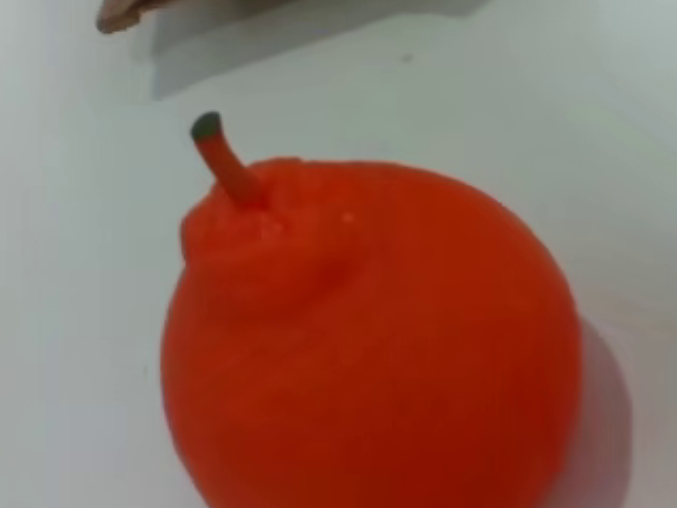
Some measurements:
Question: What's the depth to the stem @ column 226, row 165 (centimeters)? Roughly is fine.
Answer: 21 centimeters.

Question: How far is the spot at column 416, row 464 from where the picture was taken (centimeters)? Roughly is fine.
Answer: 22 centimeters.

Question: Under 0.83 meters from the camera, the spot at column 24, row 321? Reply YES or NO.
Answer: YES.

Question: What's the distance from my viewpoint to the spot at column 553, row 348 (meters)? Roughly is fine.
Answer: 0.23 meters.

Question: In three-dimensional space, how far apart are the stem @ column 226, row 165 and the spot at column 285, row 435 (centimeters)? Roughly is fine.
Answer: 5 centimeters.

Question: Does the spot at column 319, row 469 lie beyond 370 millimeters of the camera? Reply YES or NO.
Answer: NO.

